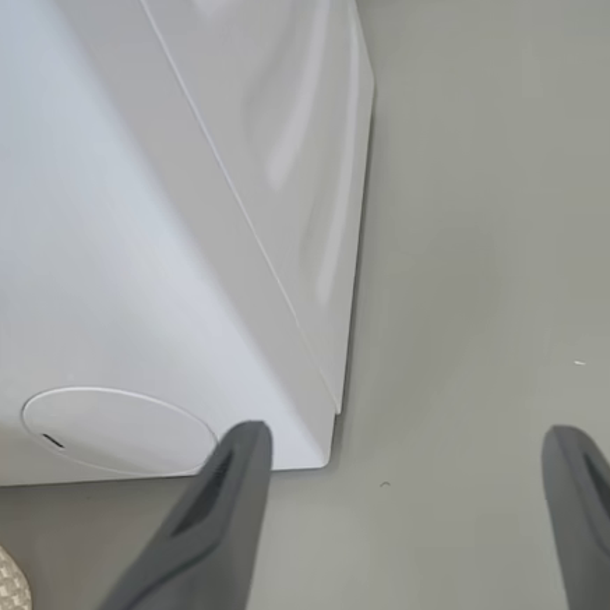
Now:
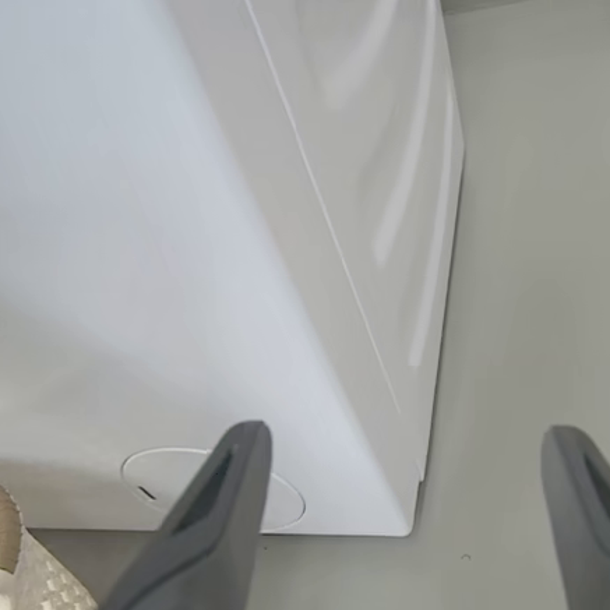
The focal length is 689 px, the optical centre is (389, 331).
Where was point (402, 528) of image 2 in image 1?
[318, 460]
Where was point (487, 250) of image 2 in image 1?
[400, 185]
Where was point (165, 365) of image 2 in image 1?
[48, 296]
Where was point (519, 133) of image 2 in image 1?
[431, 68]
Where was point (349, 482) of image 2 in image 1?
[257, 412]
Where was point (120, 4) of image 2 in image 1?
out of view
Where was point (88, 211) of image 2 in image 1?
out of view
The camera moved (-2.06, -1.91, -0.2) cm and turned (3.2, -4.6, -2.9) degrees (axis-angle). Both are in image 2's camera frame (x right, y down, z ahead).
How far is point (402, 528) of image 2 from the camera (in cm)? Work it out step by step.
Same point in image 1: (318, 460)
Lens distortion: small
Without the rotation = (318, 460) rotated by (-3.2, 4.6, 2.9) degrees = (366, 497)
Parallax in x = 366 - 402 = -36 px
Pixels from centre = 366 - 389 = -23 px
Depth = (focal length * move right - pixels from centre * move ahead) / parallax = (689 * (-2.06) - (-23) * (-0.2)) / (-36) = (-1419.34 - 4.6) / (-36) = -1423.94 / (-36) = 39.6 cm
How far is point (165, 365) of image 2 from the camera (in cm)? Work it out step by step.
Same point in image 1: (48, 296)
Lens distortion: small
Without the rotation = (48, 296) rotated by (-3.2, 4.6, 2.9) degrees = (116, 320)
Parallax in x = 116 - 165 = -49 px
Pixels from centre = 116 - 389 = -273 px
Depth = (focal length * move right - pixels from centre * move ahead) / parallax = (689 * (-2.06) - (-273) * (-0.2)) / (-49) = (-1419.34 - 54.6) / (-49) = -1473.94 / (-49) = 30.1 cm
